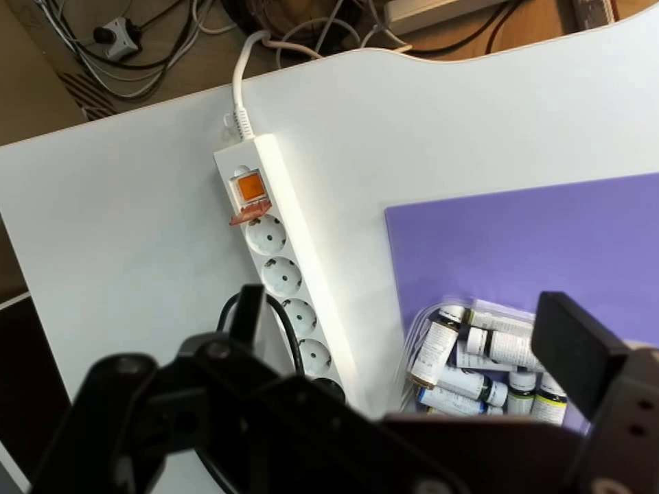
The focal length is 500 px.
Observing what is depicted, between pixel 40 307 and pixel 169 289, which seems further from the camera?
pixel 40 307

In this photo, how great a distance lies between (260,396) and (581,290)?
406 millimetres

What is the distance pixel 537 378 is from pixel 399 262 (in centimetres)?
15.5

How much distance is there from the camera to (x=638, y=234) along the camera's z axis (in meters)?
0.41

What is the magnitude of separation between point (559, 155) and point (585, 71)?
0.207 ft

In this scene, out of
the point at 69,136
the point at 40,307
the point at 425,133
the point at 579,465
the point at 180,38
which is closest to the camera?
the point at 579,465

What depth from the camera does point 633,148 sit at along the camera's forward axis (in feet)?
1.29

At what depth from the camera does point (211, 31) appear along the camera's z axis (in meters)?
1.20

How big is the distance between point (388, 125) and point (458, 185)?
7.9 centimetres

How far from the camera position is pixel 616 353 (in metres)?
0.13

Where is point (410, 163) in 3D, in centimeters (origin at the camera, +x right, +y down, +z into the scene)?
(7.0, -7.2, 44.1)

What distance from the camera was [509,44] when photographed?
103.7cm

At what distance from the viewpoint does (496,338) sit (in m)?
0.42

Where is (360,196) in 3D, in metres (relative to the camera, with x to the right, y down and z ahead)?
(0.028, -0.046, 0.460)

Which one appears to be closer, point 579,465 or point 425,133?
point 579,465

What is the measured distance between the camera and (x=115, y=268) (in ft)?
1.85

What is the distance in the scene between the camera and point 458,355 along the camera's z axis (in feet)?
1.47

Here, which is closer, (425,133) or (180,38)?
(425,133)

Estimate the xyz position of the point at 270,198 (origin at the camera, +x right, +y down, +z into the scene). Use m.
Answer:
(-0.052, -0.043, 0.444)

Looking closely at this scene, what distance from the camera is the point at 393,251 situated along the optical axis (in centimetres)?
46.5

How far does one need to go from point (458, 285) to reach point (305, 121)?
0.20 meters

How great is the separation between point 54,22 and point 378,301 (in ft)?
4.17

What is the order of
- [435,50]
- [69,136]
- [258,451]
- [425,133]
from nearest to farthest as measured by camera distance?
[258,451], [425,133], [69,136], [435,50]
